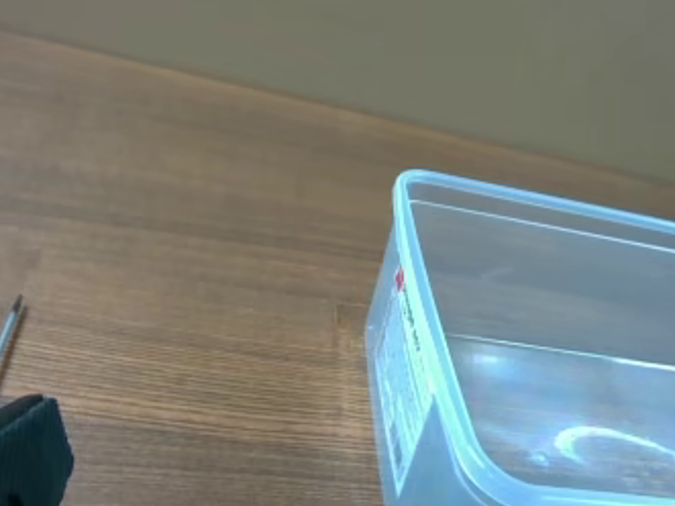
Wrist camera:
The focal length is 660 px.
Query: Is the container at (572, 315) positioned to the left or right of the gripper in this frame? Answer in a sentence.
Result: I'd say right.
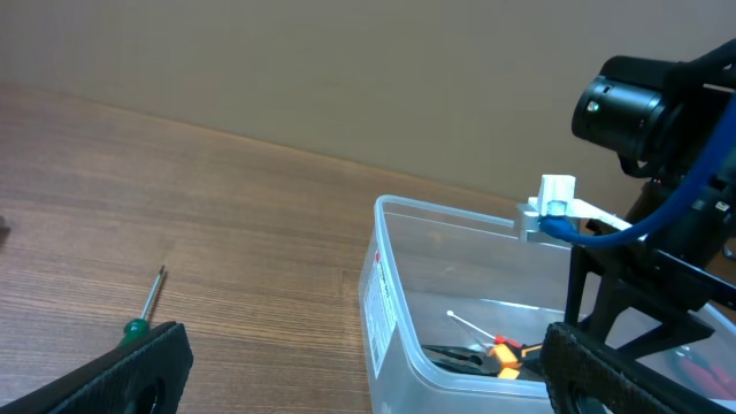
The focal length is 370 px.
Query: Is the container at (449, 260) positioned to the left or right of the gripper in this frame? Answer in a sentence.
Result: I'd say right.
